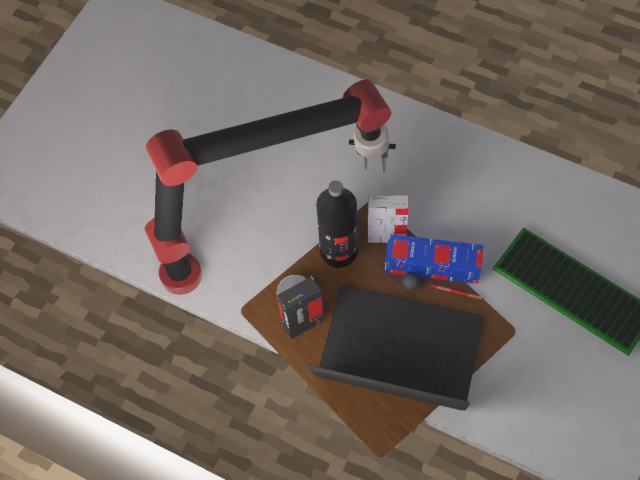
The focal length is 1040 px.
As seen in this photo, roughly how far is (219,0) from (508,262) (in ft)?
5.710

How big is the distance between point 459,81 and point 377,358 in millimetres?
1451

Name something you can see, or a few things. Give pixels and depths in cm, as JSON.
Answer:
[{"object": "box", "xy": [386, 216], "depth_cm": 233.5}, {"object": "laptop", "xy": [401, 347], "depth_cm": 232.4}]

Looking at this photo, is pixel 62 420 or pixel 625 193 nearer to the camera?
pixel 62 420

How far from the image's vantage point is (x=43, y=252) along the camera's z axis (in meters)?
3.255

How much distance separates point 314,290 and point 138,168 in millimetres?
635

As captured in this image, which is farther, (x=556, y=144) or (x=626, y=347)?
(x=556, y=144)

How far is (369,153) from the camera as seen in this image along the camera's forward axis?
7.524 feet

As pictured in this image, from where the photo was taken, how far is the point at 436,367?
2.300m

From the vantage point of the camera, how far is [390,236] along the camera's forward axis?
2.389m

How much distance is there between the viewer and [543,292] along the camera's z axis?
236.9cm

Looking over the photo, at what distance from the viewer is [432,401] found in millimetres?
2206

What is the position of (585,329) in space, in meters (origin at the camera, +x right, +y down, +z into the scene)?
(0.598, 0.202, 2.344)

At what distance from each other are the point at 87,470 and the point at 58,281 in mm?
715

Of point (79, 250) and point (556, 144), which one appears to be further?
point (556, 144)

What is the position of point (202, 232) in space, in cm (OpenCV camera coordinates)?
(-28.1, -1.8, 248.8)

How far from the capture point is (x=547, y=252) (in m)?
2.413

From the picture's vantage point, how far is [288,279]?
2.384 m
